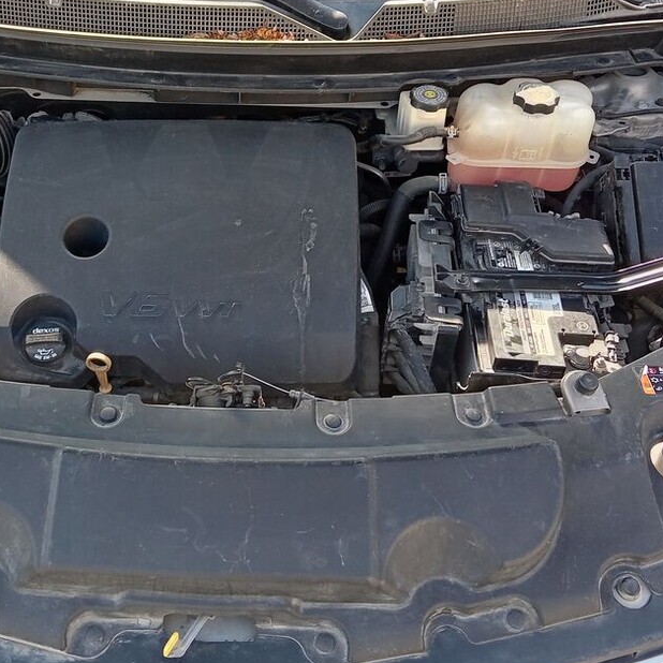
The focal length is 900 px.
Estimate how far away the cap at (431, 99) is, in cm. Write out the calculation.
Opposite edges: (409, 97), (449, 97)
Physical span ≈ 5.5 cm
Span in the image = 449 - 409 = 40 px
Depth = focal length * physical span / span in the image = 900 * 5.5 / 40 = 123.8 cm
